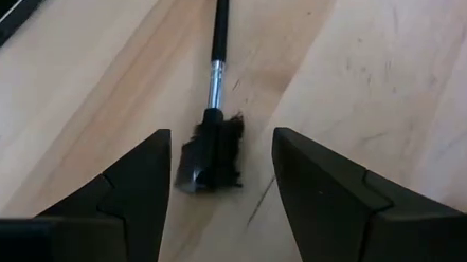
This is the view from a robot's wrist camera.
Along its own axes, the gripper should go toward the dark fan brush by 0.01 m to the left and 0.01 m down.
